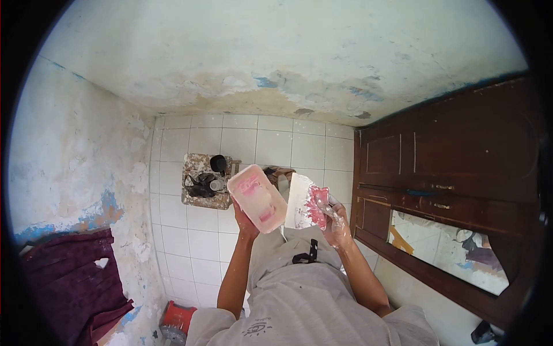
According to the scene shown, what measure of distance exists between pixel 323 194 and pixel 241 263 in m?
0.304

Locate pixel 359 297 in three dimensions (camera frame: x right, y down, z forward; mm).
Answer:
(206, 311, 357)

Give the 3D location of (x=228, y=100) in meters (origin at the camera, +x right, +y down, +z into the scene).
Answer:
(-0.354, -0.540, 1.091)

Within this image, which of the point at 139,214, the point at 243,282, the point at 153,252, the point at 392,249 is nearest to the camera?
the point at 243,282

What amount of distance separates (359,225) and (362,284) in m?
1.203

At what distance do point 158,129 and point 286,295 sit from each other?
1.701 meters

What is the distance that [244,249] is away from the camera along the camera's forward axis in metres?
0.488

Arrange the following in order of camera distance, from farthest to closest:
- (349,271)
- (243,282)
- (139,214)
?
(139,214)
(243,282)
(349,271)

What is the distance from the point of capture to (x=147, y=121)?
3.922 ft

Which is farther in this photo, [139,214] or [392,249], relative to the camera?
[139,214]

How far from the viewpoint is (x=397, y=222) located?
1.643 metres

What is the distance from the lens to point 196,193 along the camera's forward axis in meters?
0.833

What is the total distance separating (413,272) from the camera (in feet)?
2.432

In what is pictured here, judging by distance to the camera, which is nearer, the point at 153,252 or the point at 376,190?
the point at 376,190

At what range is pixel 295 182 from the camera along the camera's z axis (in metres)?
0.407

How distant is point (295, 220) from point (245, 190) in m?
0.221

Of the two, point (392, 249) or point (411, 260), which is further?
point (392, 249)

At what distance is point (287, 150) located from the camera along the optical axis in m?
1.493

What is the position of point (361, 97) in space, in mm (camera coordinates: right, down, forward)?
(485, -489, 899)

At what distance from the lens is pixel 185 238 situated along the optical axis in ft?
4.617

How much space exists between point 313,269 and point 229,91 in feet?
3.314

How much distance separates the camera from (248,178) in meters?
0.547

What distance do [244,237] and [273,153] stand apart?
3.405 feet
